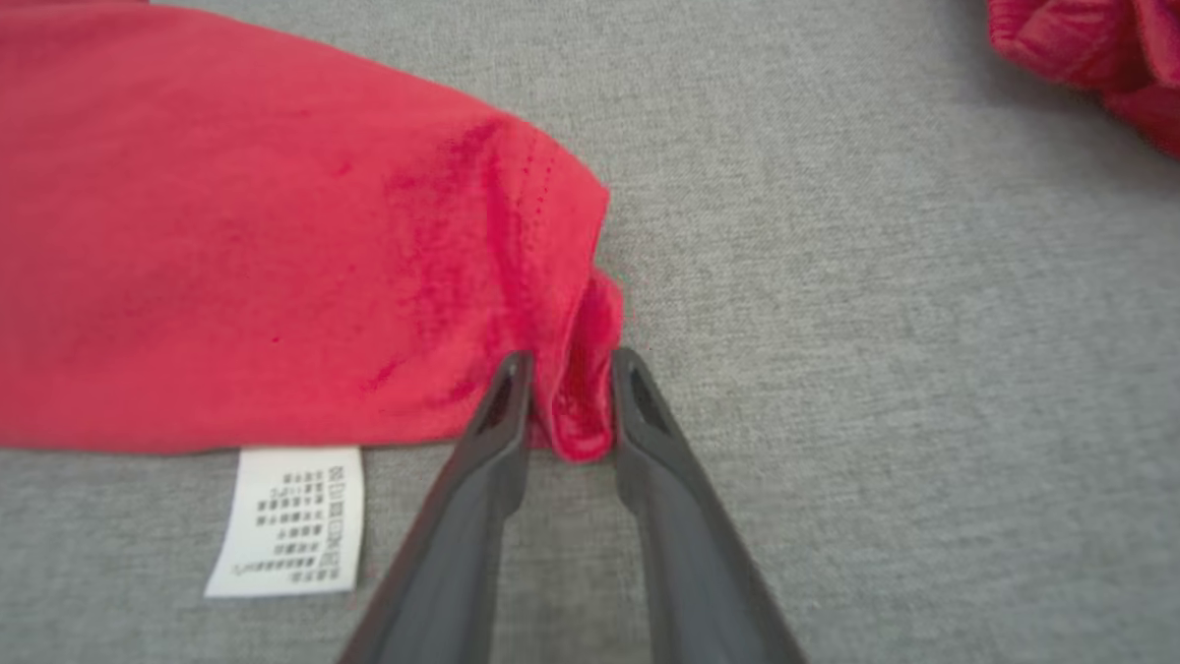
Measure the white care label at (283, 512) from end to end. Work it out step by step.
Physical size ≈ 2.7 cm
Edge pixels: (282, 449), (285, 595)
Size in the image = sqrt((285 - 282)^2 + (595 - 449)^2) = 146 px
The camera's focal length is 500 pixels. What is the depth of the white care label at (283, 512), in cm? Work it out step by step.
Depth = focal length * physical size / size in the image = 500 * 2.7 / 146 = 9.2 cm
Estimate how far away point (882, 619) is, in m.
0.083
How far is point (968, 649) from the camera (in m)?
0.080
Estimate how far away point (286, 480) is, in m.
0.098
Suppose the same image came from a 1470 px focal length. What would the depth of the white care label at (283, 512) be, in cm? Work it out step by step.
Depth = focal length * physical size / size in the image = 1470 * 2.7 / 146 = 27.2 cm
